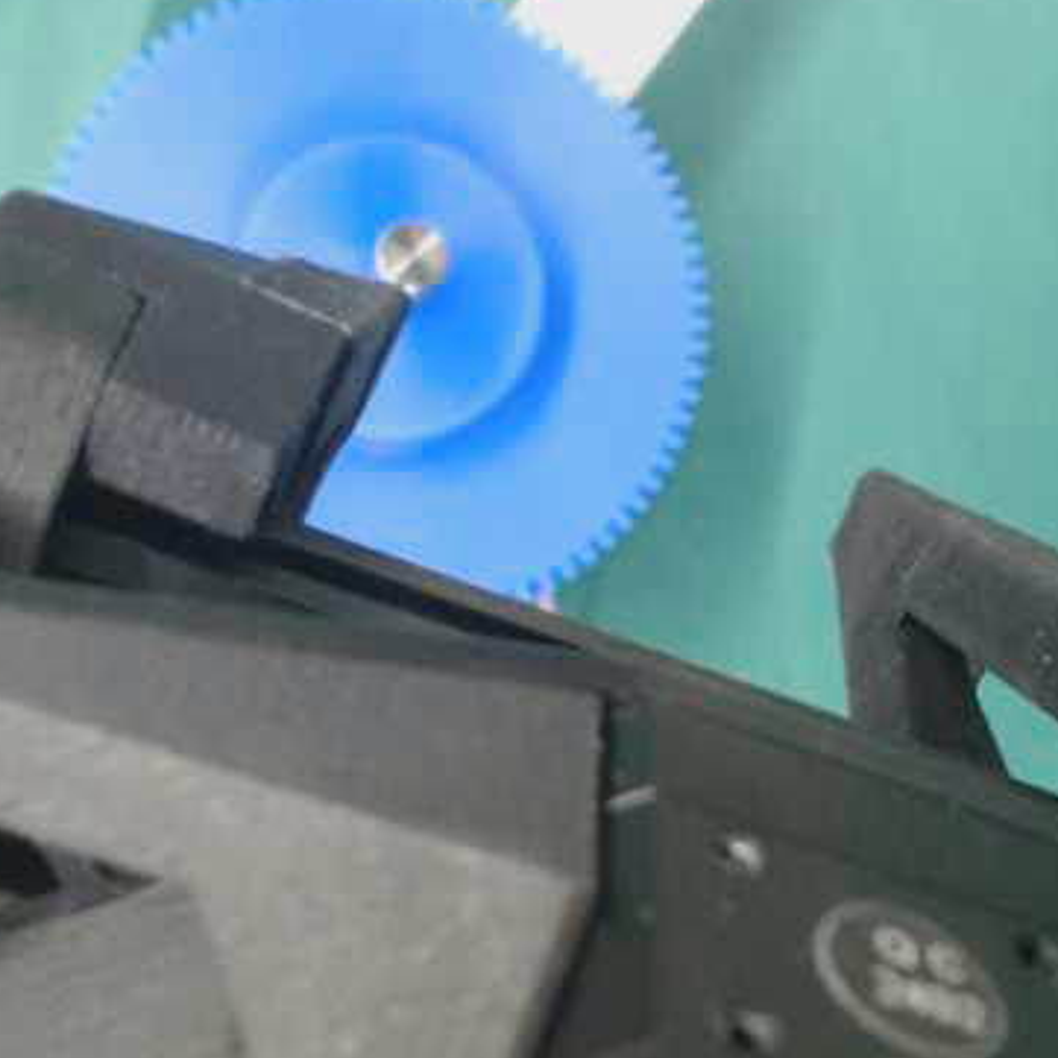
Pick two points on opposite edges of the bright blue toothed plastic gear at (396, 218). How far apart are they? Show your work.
Physical size ≈ 11.8 cm
Endpoints: (229, 0), (631, 523)
Size in the image = √((631 − 229)² + (523 − 0)²) = 660 px
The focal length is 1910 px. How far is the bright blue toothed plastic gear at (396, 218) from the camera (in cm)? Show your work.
Depth = focal length × physical size / size in the image = 1910 × 11.8 / 660 = 34.1 cm
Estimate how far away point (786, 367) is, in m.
0.379
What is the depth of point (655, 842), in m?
0.094
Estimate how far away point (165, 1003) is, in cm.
9.2
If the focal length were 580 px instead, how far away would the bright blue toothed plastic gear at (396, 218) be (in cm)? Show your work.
Depth = focal length × physical size / size in the image = 580 × 11.8 / 660 = 10.4 cm
